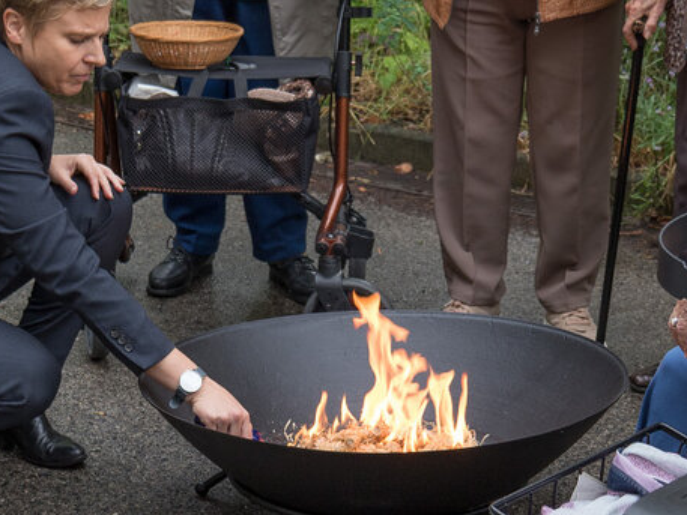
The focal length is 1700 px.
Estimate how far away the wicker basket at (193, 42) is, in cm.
434.4
